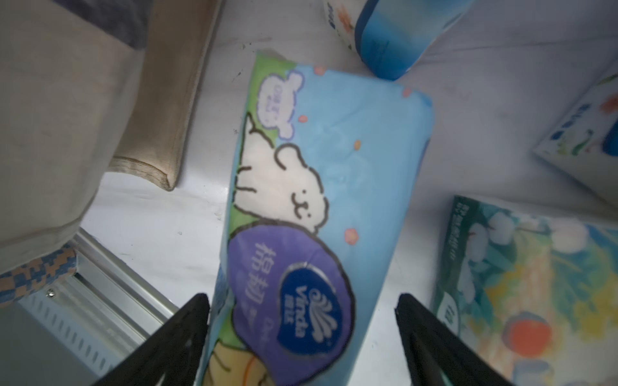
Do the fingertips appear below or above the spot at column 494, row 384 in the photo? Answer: Above.
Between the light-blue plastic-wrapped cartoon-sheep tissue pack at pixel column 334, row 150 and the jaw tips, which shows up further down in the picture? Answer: The jaw tips.
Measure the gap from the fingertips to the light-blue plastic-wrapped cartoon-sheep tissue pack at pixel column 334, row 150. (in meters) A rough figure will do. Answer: 0.07 m.
